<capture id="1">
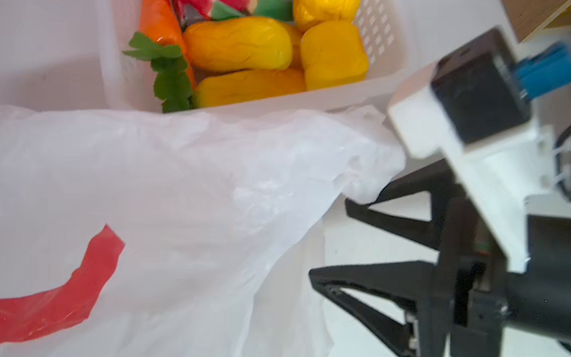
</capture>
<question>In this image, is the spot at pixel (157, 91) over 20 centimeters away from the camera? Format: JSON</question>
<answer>{"answer": true}</answer>
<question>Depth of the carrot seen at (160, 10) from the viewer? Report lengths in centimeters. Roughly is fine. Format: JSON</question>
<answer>{"answer_cm": 32}</answer>
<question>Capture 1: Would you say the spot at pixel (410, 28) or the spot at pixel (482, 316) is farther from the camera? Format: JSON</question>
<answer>{"answer": "spot at pixel (410, 28)"}</answer>
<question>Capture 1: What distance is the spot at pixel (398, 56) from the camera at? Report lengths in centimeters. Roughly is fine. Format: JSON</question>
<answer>{"answer_cm": 31}</answer>
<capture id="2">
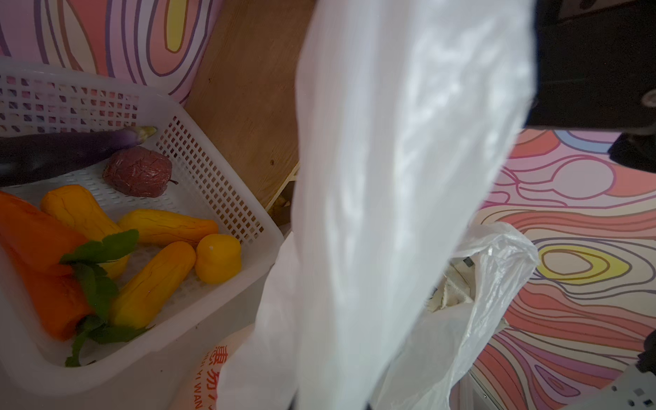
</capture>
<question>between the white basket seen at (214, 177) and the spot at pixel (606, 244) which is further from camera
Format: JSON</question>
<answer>{"answer": "spot at pixel (606, 244)"}</answer>
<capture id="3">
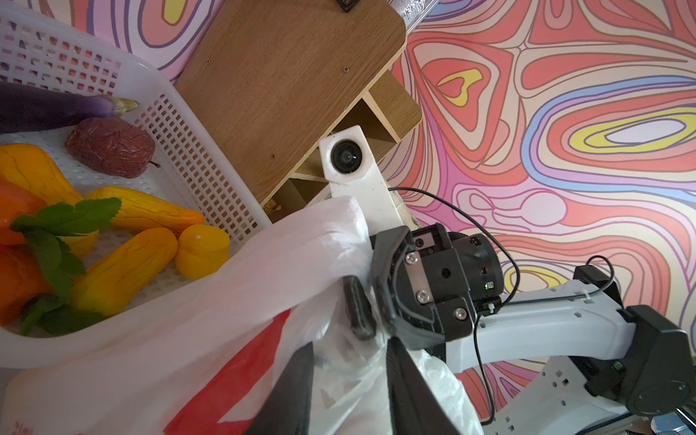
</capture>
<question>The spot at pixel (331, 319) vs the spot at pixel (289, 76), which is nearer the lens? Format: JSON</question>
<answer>{"answer": "spot at pixel (331, 319)"}</answer>
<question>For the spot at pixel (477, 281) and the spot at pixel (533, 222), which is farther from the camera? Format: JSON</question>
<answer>{"answer": "spot at pixel (533, 222)"}</answer>
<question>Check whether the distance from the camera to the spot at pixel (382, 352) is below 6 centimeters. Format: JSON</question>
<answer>{"answer": false}</answer>
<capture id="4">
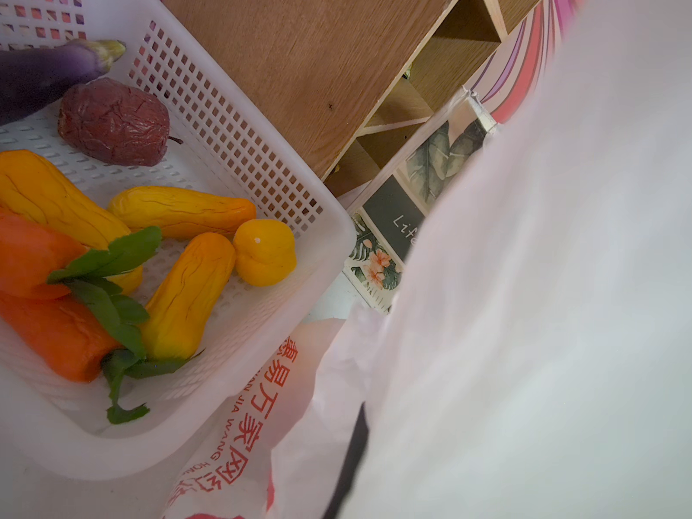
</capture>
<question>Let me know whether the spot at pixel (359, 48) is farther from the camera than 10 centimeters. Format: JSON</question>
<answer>{"answer": true}</answer>
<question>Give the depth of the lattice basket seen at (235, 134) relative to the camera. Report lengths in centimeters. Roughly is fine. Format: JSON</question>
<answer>{"answer_cm": 33}</answer>
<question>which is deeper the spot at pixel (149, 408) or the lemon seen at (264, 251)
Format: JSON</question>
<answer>{"answer": "lemon seen at (264, 251)"}</answer>
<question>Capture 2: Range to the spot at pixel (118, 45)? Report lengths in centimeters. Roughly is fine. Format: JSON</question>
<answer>{"answer_cm": 33}</answer>
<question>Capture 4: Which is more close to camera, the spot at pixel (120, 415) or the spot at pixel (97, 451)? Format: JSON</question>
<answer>{"answer": "spot at pixel (97, 451)"}</answer>
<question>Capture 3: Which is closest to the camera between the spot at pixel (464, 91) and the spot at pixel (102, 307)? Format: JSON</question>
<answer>{"answer": "spot at pixel (102, 307)"}</answer>
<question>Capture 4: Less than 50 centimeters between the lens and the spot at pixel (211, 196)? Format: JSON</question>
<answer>{"answer": true}</answer>
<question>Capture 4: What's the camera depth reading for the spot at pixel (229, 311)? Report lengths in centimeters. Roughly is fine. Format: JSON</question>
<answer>{"answer_cm": 30}</answer>
